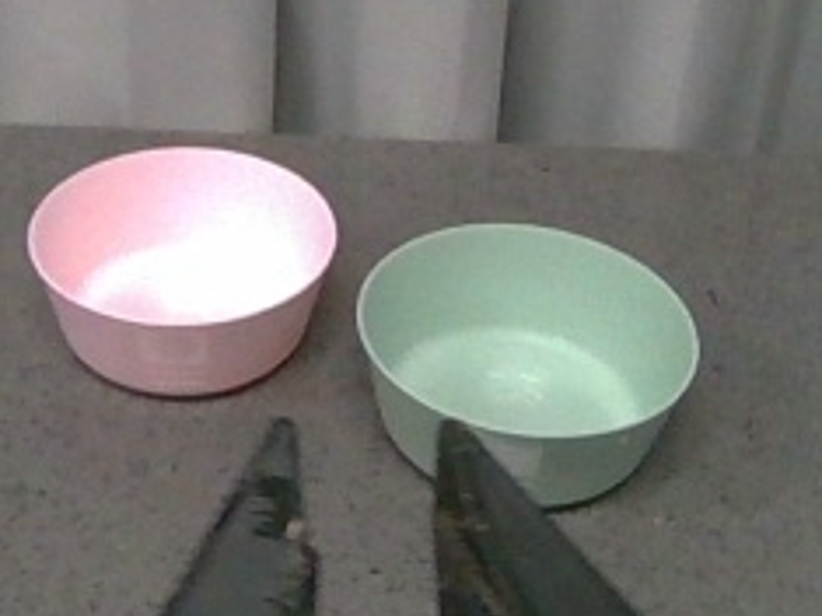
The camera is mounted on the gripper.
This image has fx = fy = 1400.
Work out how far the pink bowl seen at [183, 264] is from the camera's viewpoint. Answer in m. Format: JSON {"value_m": 0.599}
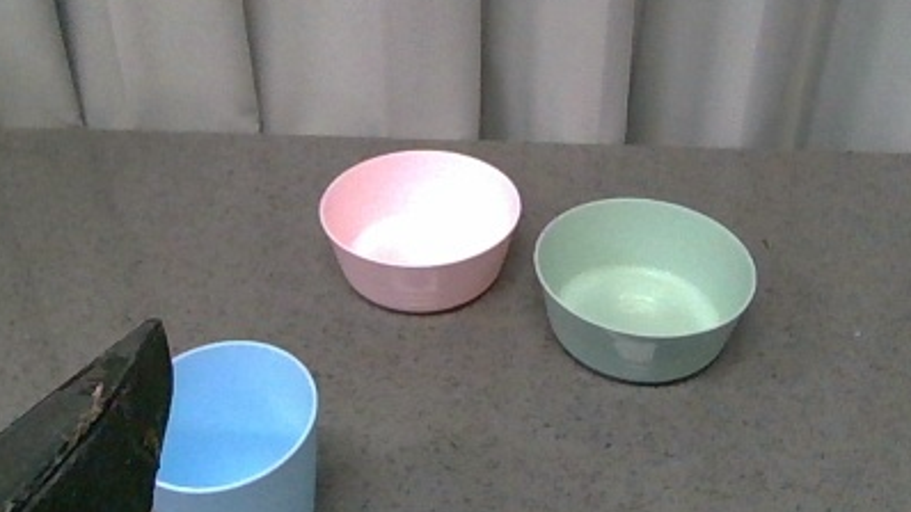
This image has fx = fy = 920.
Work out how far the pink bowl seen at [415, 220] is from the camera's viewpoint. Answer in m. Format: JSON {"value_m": 0.601}
